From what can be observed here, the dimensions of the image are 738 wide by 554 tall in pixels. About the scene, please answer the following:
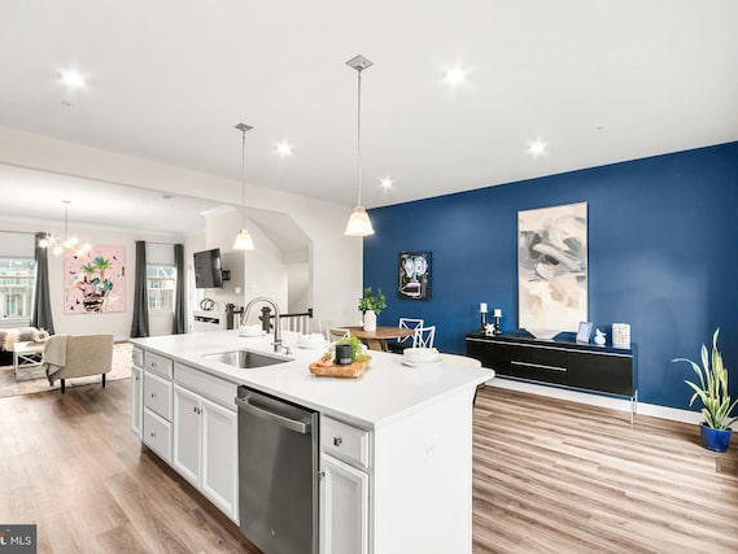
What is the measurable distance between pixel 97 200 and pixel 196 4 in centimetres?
562

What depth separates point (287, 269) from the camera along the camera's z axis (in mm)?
7141

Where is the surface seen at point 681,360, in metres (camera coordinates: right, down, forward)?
(3.06, 0.81, 3.93)

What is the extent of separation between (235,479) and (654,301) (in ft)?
13.8

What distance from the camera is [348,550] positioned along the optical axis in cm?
151

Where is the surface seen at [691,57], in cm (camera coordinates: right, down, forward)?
(187, -127, 233)

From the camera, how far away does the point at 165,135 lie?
11.6 feet

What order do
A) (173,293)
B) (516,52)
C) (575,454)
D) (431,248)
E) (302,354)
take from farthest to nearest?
(173,293), (431,248), (575,454), (302,354), (516,52)

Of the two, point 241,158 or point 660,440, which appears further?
point 241,158

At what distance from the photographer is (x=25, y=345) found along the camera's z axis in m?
5.91

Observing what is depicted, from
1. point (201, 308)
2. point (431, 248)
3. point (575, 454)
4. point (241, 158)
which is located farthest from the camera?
point (201, 308)

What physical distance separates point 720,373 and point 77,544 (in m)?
4.56

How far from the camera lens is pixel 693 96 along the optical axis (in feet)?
9.25

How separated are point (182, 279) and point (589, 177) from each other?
922 centimetres

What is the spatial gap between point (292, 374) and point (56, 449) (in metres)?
2.60

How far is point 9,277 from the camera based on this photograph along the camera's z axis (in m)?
7.70

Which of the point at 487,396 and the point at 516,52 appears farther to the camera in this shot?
the point at 487,396

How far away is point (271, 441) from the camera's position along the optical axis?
71.5 inches

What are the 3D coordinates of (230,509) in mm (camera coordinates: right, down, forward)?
(-751, 1255, 2123)

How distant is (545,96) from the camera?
2.80 meters

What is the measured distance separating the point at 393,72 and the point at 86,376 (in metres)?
5.43

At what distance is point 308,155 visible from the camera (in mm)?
4091

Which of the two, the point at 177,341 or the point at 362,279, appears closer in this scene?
the point at 177,341
